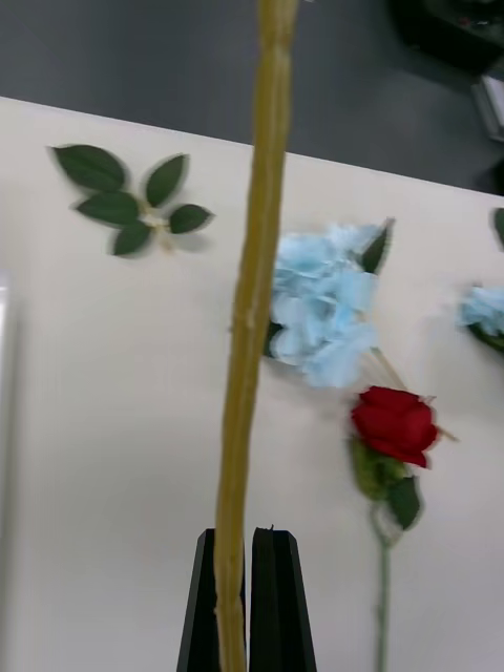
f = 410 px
A hand sweeping in sideways from the right side of the frame would come level with which one first, the dark leaf @ <184, 217> or the blue flower @ <487, 309>?
the blue flower
If the blue flower @ <487, 309> and the dark leaf @ <184, 217> were swept leftward together in the camera's view, which of the blue flower @ <487, 309> or the dark leaf @ <184, 217> would be at the back, liable to be bumped from behind?
the blue flower
